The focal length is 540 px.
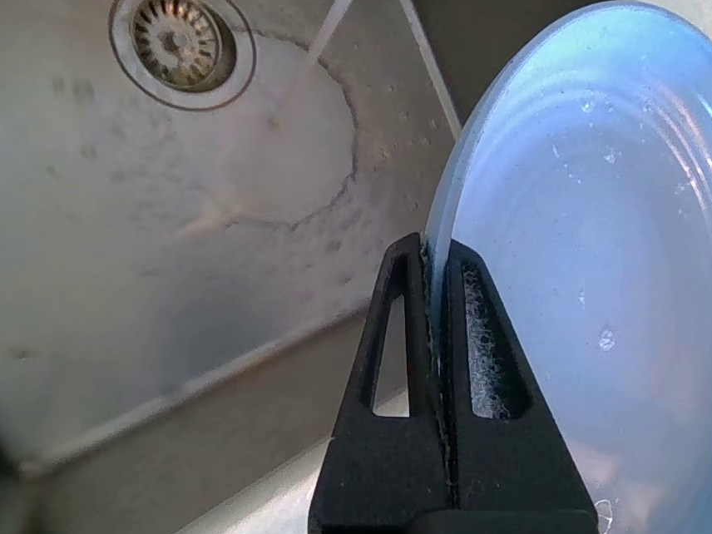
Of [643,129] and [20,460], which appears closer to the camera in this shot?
[643,129]

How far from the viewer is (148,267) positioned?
45.3 cm

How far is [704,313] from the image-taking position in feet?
0.696

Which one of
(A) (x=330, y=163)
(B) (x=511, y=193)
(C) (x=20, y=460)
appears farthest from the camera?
(A) (x=330, y=163)

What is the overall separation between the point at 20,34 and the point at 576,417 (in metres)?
0.485

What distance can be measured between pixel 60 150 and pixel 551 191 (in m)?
0.403

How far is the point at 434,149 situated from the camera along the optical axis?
1.966ft

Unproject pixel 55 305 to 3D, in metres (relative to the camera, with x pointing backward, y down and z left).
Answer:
(-0.418, 0.030, 0.230)

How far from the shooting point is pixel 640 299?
7.76 inches

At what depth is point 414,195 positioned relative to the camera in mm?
583

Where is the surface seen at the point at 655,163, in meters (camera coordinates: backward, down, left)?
(-0.198, -0.039, -0.111)

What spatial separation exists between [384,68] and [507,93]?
0.470 m

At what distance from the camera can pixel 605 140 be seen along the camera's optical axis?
0.187 m

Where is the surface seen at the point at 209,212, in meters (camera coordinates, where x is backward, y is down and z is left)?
(-0.485, -0.048, 0.130)

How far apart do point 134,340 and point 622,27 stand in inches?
15.77

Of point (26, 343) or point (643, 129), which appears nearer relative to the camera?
point (643, 129)

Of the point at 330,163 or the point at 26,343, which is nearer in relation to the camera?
the point at 26,343

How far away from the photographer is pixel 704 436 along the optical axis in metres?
0.206

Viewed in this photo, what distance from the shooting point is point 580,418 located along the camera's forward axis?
18.2 cm

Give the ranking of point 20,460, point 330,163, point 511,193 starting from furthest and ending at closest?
point 330,163 > point 20,460 > point 511,193

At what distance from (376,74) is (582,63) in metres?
0.438

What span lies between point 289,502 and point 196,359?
0.789ft

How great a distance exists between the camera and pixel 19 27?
436mm
